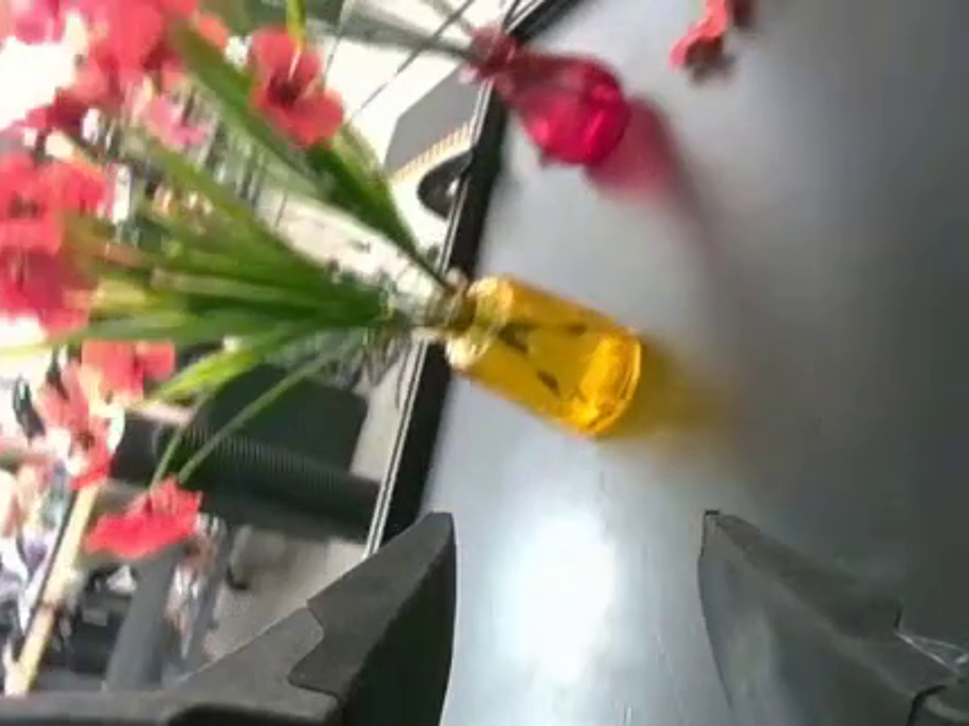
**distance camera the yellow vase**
36.3 centimetres.

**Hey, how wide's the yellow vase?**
5.6 centimetres.

